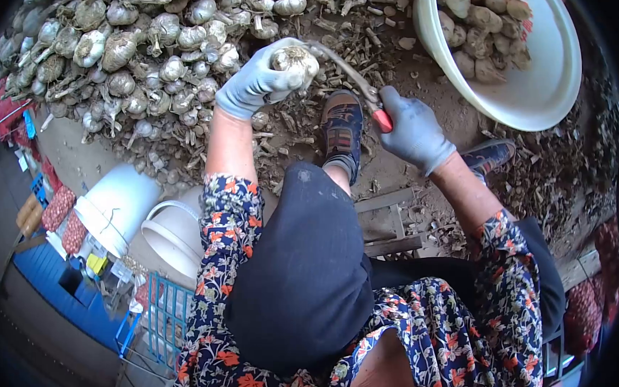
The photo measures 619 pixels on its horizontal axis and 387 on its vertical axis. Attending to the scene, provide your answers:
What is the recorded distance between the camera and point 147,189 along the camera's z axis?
2.284ft

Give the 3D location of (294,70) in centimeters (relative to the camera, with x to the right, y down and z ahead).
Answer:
(-1.6, -14.1, 22.7)

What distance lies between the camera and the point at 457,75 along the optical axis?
6.88 inches

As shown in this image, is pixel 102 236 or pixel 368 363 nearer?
pixel 368 363

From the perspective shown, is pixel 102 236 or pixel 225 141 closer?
pixel 225 141

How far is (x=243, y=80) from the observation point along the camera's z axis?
0.792 feet

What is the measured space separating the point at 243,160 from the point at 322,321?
237 mm

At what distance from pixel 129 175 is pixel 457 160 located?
97.2 cm

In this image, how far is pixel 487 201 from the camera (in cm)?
21.8

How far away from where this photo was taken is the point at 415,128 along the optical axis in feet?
0.805

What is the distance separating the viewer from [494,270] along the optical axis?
20.6cm

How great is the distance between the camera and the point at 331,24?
33.2 centimetres

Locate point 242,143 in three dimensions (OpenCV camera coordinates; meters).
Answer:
(-0.094, -0.072, 0.296)

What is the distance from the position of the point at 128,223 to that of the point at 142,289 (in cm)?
299.9

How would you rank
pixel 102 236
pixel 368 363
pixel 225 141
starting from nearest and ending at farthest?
pixel 368 363 < pixel 225 141 < pixel 102 236

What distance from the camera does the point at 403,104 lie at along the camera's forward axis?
24.1cm

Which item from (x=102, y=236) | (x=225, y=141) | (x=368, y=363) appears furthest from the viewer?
(x=102, y=236)

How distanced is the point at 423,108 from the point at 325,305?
0.828ft

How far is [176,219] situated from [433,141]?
717mm

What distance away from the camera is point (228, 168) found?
28.5cm

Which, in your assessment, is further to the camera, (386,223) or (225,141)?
(386,223)

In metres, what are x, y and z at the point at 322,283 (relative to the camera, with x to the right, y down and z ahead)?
(0.011, 0.070, 0.161)

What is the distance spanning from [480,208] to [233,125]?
13.69 inches
